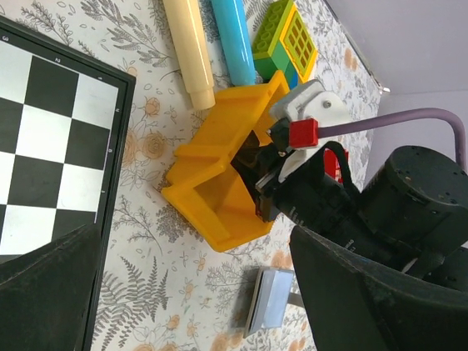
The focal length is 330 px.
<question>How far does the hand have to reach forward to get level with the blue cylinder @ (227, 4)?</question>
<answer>29.9 cm</answer>
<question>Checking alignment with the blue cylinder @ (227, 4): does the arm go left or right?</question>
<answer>right</answer>
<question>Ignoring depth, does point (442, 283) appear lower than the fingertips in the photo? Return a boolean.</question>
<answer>true</answer>
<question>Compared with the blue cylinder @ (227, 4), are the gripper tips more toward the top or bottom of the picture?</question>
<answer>bottom</answer>
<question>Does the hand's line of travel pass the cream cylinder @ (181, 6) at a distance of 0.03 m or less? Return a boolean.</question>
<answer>true</answer>
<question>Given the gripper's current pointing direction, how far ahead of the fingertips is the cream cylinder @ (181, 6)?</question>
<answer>25.0 cm</answer>
